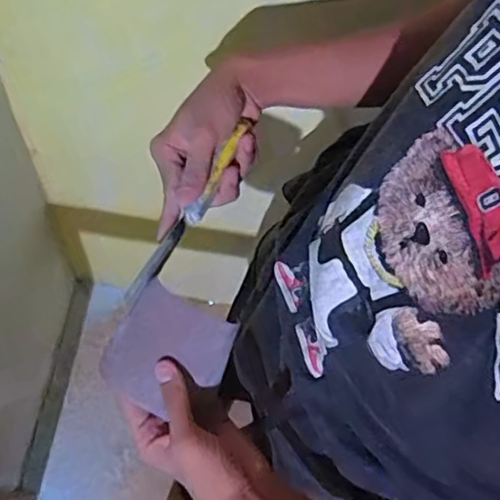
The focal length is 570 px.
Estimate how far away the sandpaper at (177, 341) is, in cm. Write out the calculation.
Edges: (201, 303), (147, 413)
Real span across the line of sight ≈ 9.8 cm
Span in the image = sqrt((201 - 147)^2 + (413 - 303)^2) = 123 px
Distance from the camera = focal length * real span / span in the image = 570 * 9.8 / 123 = 45.4 cm
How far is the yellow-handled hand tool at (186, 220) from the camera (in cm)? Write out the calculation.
Edges: (251, 121), (131, 306)
Real span across the line of sight ≈ 18.1 cm
Span in the image = sqrt((251 - 131)^2 + (306 - 121)^2) = 221 px
Distance from the camera = focal length * real span / span in the image = 570 * 18.1 / 221 = 46.7 cm
